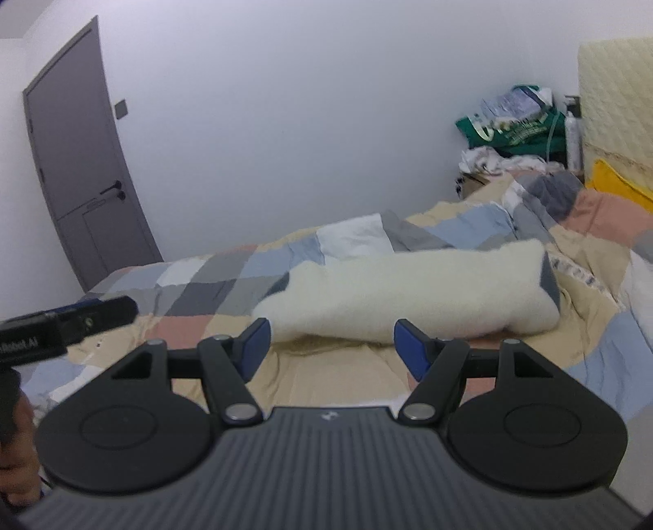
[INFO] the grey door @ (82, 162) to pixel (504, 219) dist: 1982 mm
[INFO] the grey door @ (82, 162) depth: 1261 mm
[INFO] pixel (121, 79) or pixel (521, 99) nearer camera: pixel (521, 99)
